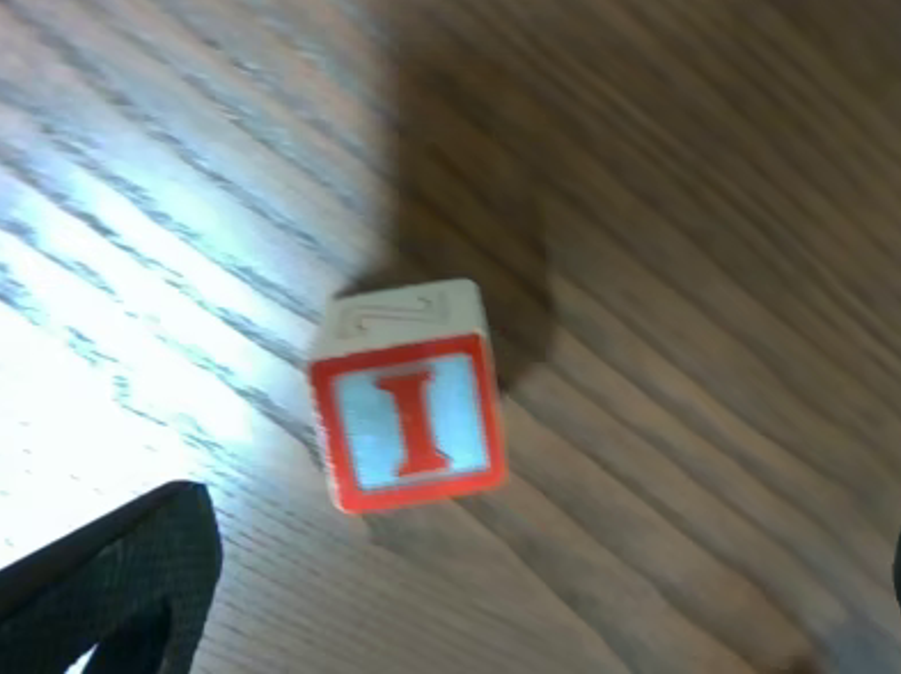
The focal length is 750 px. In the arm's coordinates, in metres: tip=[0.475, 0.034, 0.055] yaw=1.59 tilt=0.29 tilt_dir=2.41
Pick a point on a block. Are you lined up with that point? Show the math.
Block: at (404, 390)
Where the gripper would land: (508, 412)
Gap right in the image ≈ -0.018 m
Gap up in the image ≈ 0.005 m
Image right, in the arm's axes = (cos(yaw), sin(yaw)) = (cos(1.59), sin(1.59)) = (-0.019, 1.000)
Image up, in the arm's axes = (-sin(yaw), cos(yaw)) = (-1.000, -0.019)
Move = gap right × image right + gap up × image up = -0.018 × (-0.019, 1.000) + 0.005 × (-1.000, -0.019) = (-0.005, -0.018) m
New position = tip + move = (0.475, 0.034) + (-0.005, -0.018) = (0.470, 0.016) m
Distance to move = √((-0.005)² + (-0.018)²) = 0.019 m
Lined up (within 0.02 m)? 0.019 < 0.02, so yes
